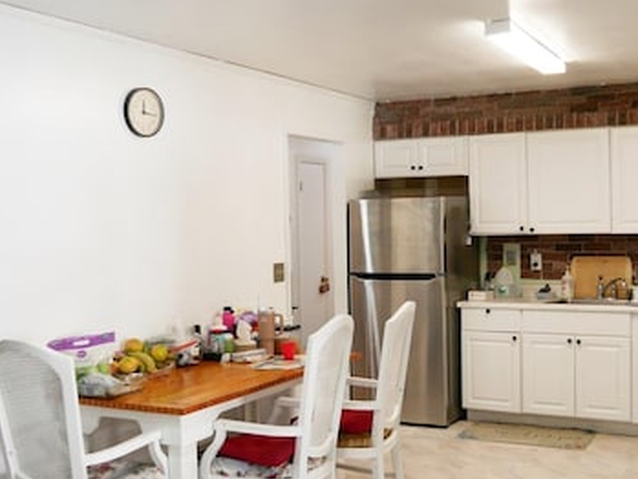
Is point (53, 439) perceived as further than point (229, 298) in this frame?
No

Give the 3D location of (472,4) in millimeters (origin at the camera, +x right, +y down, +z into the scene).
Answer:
(645, -985, 3400)

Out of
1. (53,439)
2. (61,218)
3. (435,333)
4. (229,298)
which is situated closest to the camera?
(53,439)

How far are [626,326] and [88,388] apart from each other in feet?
11.3

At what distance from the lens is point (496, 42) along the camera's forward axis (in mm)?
3940

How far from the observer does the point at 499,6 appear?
3.43m

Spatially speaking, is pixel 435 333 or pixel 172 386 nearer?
pixel 172 386

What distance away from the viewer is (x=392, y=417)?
391cm

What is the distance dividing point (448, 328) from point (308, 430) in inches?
101

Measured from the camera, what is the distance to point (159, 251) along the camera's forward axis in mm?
4164

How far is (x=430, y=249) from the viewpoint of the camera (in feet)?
18.5

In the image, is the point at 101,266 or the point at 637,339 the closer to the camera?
the point at 101,266

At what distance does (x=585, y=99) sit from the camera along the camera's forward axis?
5581mm

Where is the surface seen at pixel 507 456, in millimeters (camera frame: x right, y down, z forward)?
(1139, 1310, 4854)

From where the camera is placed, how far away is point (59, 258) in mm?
3633

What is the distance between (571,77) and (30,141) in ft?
11.2

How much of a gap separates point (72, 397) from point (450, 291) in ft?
10.8

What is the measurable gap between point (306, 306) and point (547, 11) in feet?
9.50

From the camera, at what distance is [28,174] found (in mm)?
3510

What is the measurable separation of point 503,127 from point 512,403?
196 centimetres

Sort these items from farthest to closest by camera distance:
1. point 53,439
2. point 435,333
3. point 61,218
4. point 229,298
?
point 435,333, point 229,298, point 61,218, point 53,439

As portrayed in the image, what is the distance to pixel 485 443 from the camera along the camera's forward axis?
5.16 meters

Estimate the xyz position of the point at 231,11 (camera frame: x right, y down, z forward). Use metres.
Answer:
(-0.37, -0.97, 3.52)
